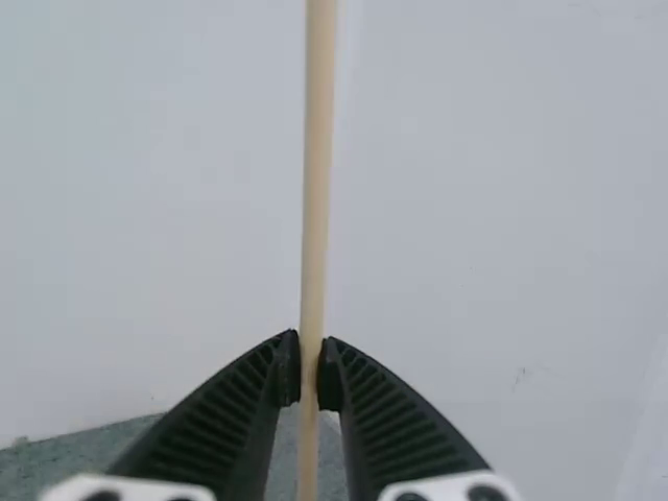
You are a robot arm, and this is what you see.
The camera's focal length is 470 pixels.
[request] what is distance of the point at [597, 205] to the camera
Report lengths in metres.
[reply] 0.372 metres.
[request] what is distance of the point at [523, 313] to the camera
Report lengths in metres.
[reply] 0.413 metres.
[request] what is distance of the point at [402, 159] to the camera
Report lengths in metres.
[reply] 0.492 metres.
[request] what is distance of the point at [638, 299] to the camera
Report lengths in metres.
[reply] 0.358 metres.
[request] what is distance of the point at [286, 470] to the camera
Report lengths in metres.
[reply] 0.494 metres.
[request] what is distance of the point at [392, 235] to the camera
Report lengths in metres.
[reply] 0.505 metres.
